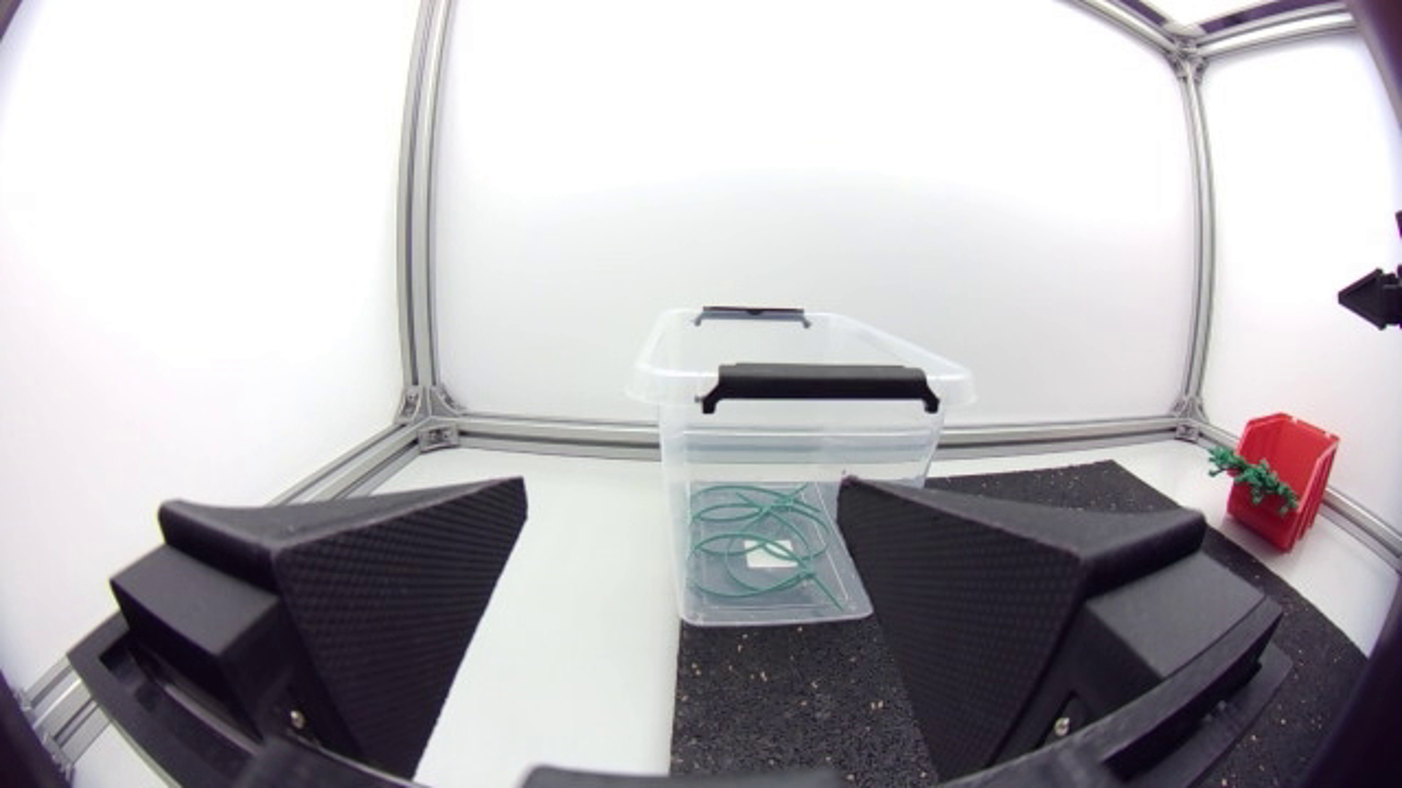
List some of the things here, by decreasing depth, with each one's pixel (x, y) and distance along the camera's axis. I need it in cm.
1. green cable: [759, 511], 26.6 cm
2. clear plastic container: [765, 412], 24.3 cm
3. black speckled mat: [783, 697], 22.6 cm

